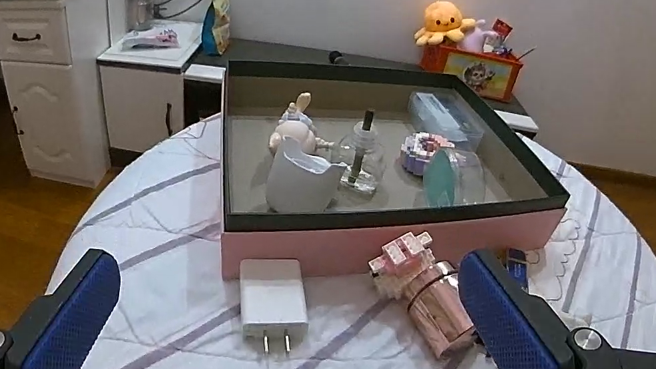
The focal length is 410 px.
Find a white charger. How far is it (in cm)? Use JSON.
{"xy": [272, 302], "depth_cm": 23.2}
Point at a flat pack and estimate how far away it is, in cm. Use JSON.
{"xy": [445, 112], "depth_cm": 43.3}
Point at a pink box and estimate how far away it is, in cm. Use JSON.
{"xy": [388, 238], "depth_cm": 26.1}
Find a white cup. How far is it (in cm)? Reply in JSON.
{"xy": [298, 185], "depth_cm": 29.3}
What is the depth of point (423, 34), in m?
1.346
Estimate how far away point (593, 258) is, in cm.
29.4
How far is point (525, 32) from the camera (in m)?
1.402
